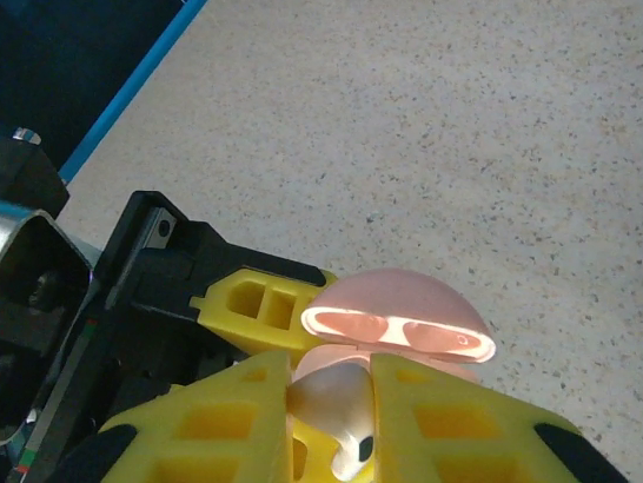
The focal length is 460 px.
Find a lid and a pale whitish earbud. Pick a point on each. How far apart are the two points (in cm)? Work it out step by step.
Lid: at (396, 311), depth ≈ 10.8 cm
Pale whitish earbud: at (332, 399), depth ≈ 9.1 cm
Offset in the image plane ≈ 2.0 cm
Depth offset = 10.8 - 9.1 = 1.7 cm
Distance = √(offset in the image plane² + depth offset²) = √(2.0² + 1.7²) = 2.6 cm
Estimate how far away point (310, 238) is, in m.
0.343
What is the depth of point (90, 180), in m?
0.582
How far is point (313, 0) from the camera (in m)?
0.504
